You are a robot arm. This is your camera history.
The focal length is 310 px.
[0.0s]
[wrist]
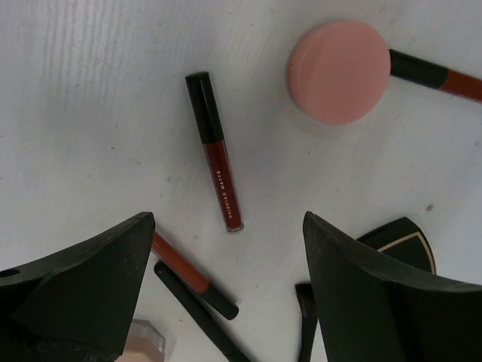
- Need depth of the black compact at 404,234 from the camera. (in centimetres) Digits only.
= 22.1
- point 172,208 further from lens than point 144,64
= Yep
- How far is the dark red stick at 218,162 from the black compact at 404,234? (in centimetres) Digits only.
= 14.8
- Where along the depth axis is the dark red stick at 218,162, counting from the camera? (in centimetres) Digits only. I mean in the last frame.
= 18.1
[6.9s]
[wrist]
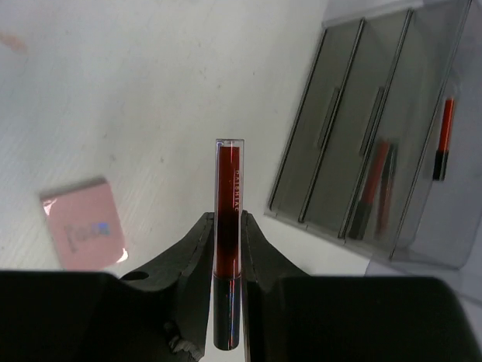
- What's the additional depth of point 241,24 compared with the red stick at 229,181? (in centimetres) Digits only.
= 17.6
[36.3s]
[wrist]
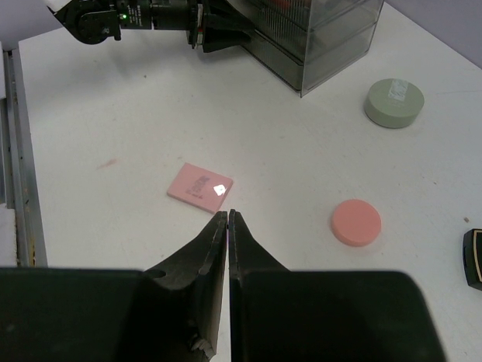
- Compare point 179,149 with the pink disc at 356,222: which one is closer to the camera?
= pink disc at 356,222
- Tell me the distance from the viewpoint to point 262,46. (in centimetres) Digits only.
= 49.8
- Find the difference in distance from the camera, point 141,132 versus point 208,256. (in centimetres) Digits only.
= 38.4
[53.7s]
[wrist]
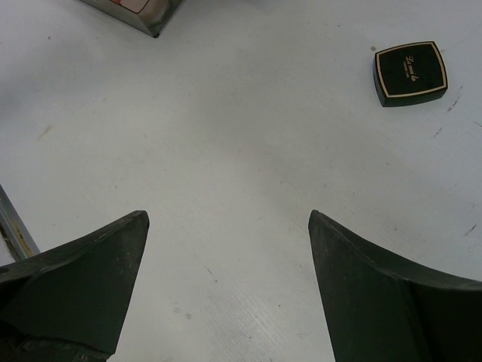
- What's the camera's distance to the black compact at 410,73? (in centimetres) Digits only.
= 32.6
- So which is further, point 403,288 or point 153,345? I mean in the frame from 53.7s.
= point 153,345
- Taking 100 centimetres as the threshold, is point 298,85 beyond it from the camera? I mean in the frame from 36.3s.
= Nope
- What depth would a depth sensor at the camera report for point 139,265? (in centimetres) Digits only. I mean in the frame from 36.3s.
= 36.2
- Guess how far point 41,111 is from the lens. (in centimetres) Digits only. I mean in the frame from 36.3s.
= 51.6
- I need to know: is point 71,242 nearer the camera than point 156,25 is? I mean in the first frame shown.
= Nope
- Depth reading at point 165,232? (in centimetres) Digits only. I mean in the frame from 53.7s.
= 36.4
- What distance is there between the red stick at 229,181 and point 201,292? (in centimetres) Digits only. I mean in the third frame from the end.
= 5.5
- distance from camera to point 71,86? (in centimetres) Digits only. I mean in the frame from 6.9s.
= 23.2
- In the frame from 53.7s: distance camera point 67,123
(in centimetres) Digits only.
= 46.0
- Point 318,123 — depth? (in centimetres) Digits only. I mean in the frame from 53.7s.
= 35.6
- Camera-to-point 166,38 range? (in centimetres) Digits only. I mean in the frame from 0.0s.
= 16.1
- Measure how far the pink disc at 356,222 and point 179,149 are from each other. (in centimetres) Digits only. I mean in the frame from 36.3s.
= 26.3
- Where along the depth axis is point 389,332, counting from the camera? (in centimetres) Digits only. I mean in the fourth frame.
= 7.1
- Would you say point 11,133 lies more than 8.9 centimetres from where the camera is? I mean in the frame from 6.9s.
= Yep
